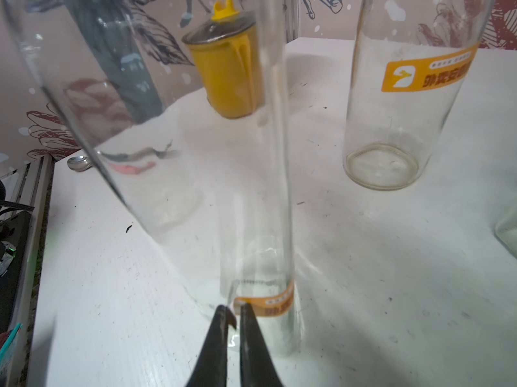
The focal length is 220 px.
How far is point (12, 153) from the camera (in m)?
0.478
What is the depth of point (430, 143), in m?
0.183
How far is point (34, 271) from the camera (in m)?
0.270
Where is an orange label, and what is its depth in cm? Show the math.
Location: (432, 73)
Edge pixels: (428, 58), (434, 88)
Span in the image = sqrt((434 - 428)**2 + (88 - 58)**2) = 31 px
Physical span ~ 2.0 cm
Depth = focal length * physical span / span in the image = 220 * 2.0 / 31 = 14.2 cm
